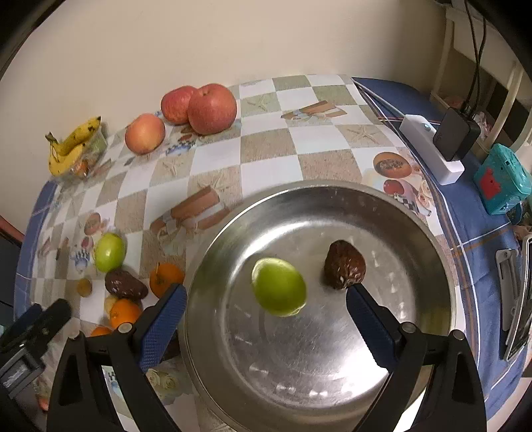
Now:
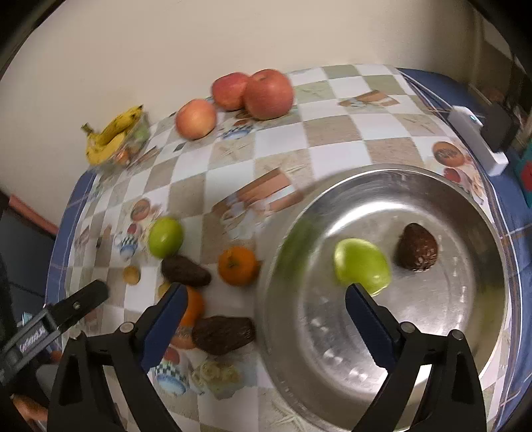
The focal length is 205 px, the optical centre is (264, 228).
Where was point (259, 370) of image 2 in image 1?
hidden
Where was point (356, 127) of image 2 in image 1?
[292, 141]
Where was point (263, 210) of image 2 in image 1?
[193, 228]
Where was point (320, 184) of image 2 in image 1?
[245, 202]
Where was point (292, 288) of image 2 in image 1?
[214, 304]
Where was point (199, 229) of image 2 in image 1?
[139, 245]
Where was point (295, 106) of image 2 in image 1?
[238, 120]
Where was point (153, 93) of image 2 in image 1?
[111, 104]
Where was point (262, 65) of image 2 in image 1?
[213, 78]
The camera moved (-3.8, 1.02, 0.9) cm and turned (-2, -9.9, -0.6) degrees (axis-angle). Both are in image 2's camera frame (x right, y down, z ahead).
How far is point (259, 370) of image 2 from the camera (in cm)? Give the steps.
Same point in image 1: hidden, so can't triangulate
Depth by eye ≈ 15.0 cm
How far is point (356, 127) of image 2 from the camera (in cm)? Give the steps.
Same point in image 1: (292, 141)
Lens distortion: too large to triangulate
Depth by eye ≈ 21.1 cm
